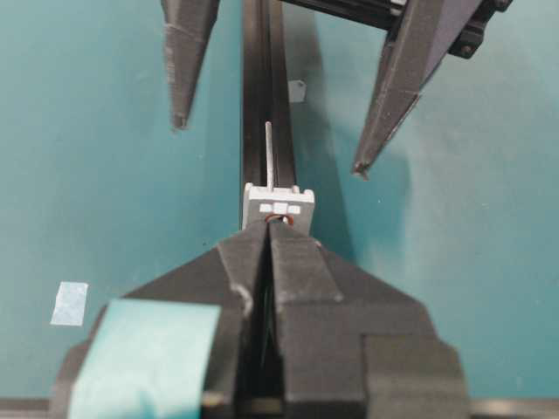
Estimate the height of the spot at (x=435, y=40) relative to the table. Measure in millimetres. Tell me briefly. Measured up from the table, the spot at (x=435, y=40) is at 98 mm.
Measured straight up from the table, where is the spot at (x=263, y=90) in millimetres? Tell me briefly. The spot at (x=263, y=90) is 37 mm above the table.
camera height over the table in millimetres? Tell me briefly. The camera is 184 mm above the table.
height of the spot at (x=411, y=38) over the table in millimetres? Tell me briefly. Measured up from the table, the spot at (x=411, y=38) is at 97 mm.
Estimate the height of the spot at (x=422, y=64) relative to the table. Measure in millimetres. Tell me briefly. Relative to the table, the height of the spot at (x=422, y=64) is 92 mm.
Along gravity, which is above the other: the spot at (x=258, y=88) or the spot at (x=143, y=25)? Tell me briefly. Of the spot at (x=258, y=88) and the spot at (x=143, y=25), the spot at (x=258, y=88) is higher.
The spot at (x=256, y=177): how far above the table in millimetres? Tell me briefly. The spot at (x=256, y=177) is 38 mm above the table.
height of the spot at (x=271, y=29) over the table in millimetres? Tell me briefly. Measured up from the table, the spot at (x=271, y=29) is at 38 mm.
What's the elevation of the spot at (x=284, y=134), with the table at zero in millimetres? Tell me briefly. The spot at (x=284, y=134) is 38 mm above the table.
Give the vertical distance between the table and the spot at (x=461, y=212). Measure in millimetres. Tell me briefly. The spot at (x=461, y=212) is 0 mm above the table.
